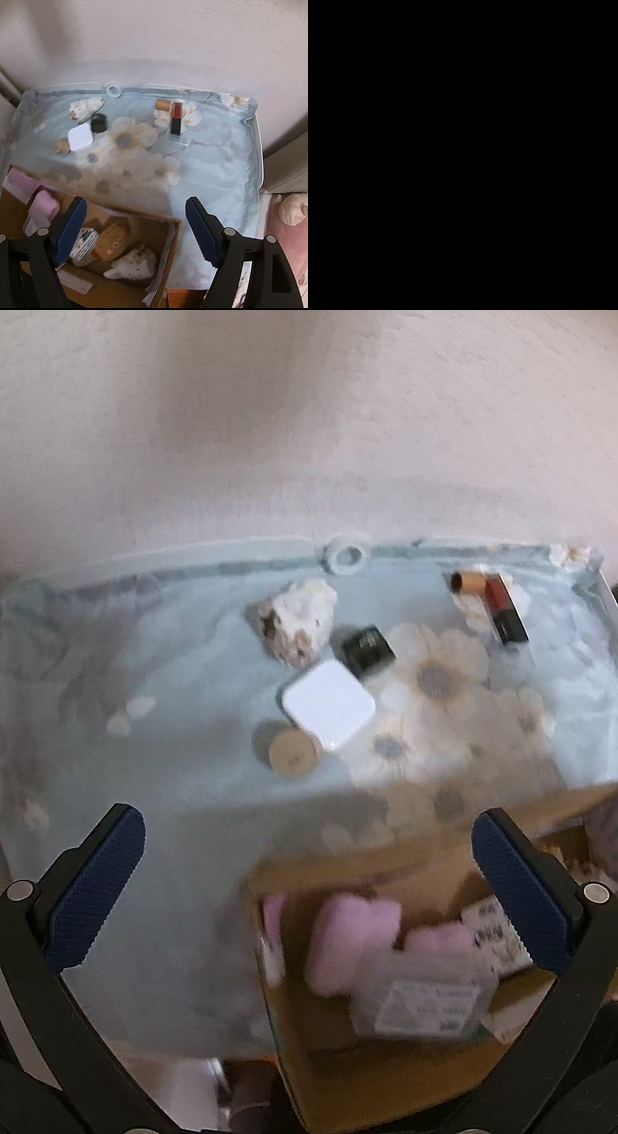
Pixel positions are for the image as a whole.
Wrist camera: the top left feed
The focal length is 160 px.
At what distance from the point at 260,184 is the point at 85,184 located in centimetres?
33.2

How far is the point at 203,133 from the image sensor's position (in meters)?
0.312

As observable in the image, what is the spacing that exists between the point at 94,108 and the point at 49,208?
0.756ft

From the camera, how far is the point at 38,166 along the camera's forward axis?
0.296m

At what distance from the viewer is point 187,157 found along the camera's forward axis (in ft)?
0.970

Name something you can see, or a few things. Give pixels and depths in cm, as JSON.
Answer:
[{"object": "lipstick", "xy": [176, 119], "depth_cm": 30.7}, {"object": "cardboard box", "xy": [172, 242], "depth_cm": 16.9}]

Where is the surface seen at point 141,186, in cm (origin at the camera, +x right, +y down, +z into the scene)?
(-2.1, 5.8, 27.9)

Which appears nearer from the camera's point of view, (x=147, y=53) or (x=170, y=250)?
(x=170, y=250)

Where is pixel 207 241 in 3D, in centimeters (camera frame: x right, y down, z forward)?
(3.1, 4.7, 7.4)

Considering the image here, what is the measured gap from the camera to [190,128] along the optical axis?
12.47 inches

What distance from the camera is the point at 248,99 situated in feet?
0.939

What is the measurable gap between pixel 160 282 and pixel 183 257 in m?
0.103

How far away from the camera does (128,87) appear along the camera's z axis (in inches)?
13.27

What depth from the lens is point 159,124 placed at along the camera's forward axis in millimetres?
322

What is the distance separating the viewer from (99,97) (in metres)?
0.354

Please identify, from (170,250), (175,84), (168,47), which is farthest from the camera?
(175,84)

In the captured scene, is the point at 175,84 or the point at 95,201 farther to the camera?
the point at 175,84

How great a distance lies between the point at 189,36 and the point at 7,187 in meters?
0.410
